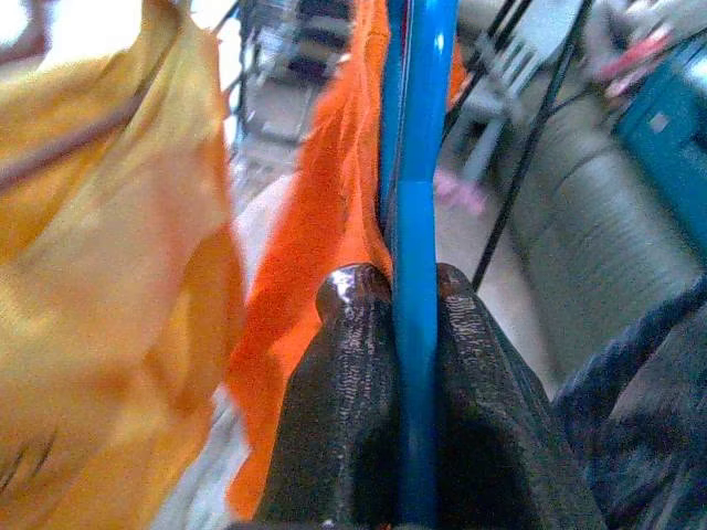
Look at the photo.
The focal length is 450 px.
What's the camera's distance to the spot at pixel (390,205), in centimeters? 8.5
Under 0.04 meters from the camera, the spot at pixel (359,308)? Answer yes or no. no
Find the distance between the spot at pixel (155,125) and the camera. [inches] 8.8
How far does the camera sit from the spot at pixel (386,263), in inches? 3.3
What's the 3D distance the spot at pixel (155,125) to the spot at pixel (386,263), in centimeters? 18.5
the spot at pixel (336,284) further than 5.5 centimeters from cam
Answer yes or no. yes
